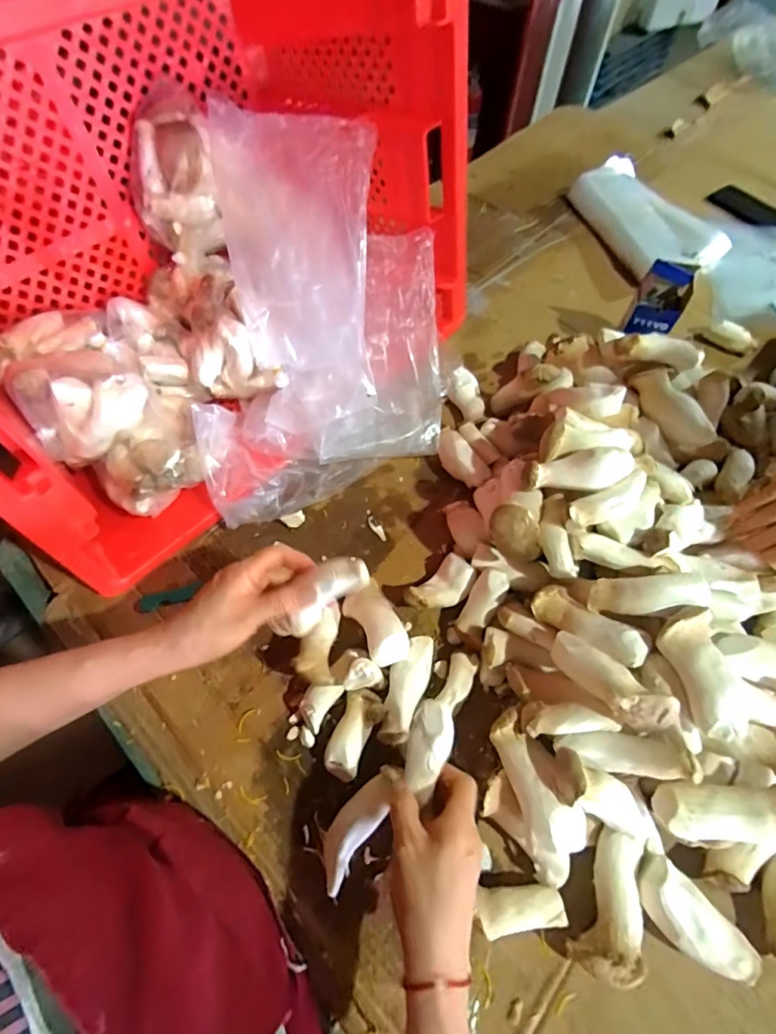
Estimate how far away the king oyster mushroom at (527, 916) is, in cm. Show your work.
Edge pixels: (475, 916), (562, 900)
True size ≈ 7.3 cm
Size in the image = √((562 − 475)² + (916 − 900)²) = 88 px
Focal length ≈ 480 px
Depth = focal length × true size ÷ size in the image = 480 × 7.3 ÷ 88 = 39.8 cm
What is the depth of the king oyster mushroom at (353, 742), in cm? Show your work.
Edge pixels: (369, 690), (336, 777)
True size ≈ 9.0 cm
Size in the image = √((369 − 336)² + (777 − 690)²) = 93 px
Depth = focal length × true size ÷ size in the image = 480 × 9.0 ÷ 93 = 46.5 cm
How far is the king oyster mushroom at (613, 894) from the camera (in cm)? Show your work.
Edge pixels: (639, 841), (600, 979)
True size ≈ 11.6 cm
Size in the image = √((639 − 600)² + (979 − 841)²) = 143 px
Depth = focal length × true size ÷ size in the image = 480 × 11.6 ÷ 143 = 38.9 cm
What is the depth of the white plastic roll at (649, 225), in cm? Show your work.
Edge pixels: (582, 173), (705, 268)
True size ≈ 28.8 cm
Size in the image = √((705 − 582)² + (268 − 173)²) = 155 px
Depth = focal length × true size ÷ size in the image = 480 × 28.8 ÷ 155 = 89.2 cm
